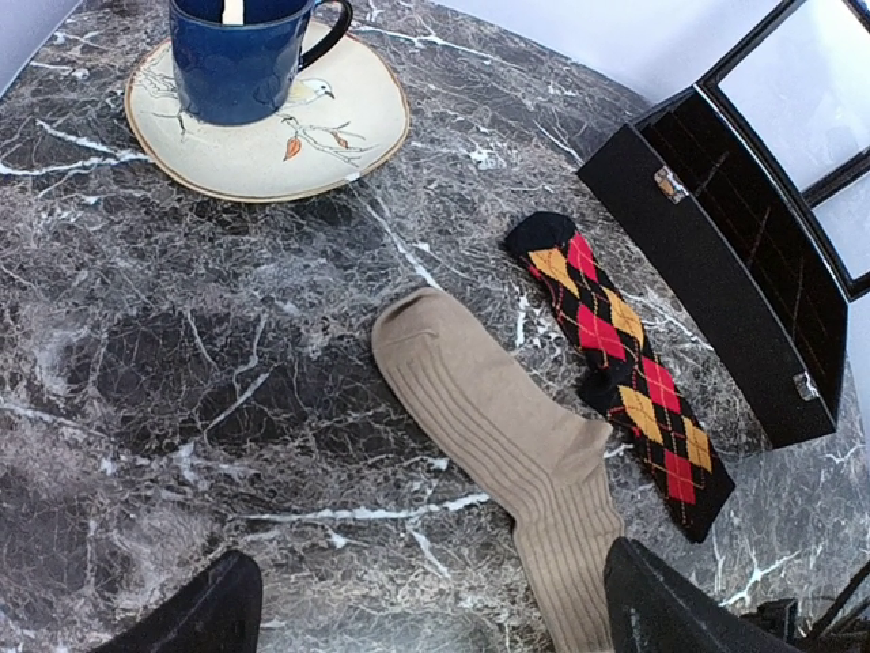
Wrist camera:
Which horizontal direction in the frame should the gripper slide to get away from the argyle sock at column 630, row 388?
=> Left.
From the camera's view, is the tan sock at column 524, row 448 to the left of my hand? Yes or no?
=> No.
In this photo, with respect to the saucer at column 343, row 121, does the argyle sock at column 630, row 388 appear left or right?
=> Right.
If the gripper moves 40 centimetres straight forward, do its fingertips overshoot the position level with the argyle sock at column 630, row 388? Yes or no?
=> Yes.
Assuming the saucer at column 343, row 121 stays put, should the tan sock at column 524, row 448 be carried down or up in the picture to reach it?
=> Up.
